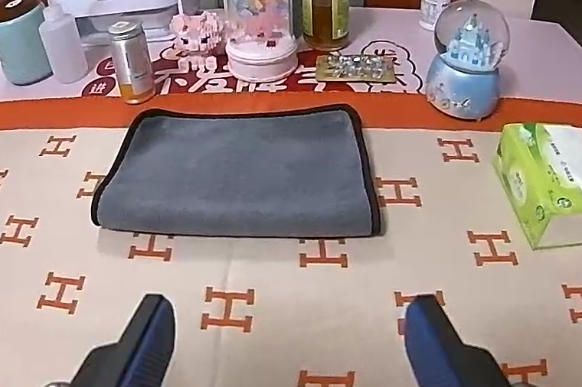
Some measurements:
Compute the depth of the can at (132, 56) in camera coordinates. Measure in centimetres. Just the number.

60.2

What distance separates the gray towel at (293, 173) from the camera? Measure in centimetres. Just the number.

51.2

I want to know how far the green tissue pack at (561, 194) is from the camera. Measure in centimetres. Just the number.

41.1

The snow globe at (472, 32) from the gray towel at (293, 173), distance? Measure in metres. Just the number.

0.290

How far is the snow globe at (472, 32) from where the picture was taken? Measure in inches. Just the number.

21.2

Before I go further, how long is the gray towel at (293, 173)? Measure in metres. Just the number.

0.296

